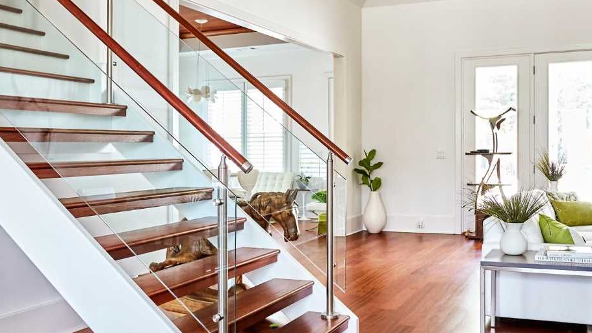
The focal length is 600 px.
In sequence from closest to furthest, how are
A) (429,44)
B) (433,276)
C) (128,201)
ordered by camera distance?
(128,201)
(433,276)
(429,44)

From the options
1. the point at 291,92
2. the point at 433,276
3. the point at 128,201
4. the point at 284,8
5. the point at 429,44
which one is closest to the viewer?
the point at 128,201

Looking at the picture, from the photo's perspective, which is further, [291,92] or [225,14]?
[291,92]

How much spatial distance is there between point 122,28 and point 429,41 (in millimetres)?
4932

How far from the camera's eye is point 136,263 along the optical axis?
2.47 m

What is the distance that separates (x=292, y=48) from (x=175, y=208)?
7247 mm

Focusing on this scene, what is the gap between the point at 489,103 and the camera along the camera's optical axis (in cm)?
752

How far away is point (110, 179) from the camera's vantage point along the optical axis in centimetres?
278

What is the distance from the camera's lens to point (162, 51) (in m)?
3.68

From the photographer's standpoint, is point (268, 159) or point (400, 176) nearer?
point (268, 159)

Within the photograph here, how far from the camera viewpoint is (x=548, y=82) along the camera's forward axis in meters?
7.20

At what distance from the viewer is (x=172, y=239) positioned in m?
2.54

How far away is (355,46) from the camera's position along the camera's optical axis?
8005mm

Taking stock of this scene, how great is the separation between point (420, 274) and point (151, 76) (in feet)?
11.1

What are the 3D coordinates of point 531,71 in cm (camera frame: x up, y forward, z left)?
(117, 726, -290)

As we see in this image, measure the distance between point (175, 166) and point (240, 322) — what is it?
2.47ft

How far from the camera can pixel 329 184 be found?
3.29m

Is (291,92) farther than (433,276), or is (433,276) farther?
(291,92)

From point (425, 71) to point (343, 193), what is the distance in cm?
471

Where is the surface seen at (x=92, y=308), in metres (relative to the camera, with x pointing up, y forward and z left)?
(-0.57, 2.47, 0.82)

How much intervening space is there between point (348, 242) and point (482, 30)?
316 centimetres

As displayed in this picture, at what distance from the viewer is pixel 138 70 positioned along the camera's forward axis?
101 inches

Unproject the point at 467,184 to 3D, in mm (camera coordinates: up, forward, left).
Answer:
(-226, 7515, -2176)
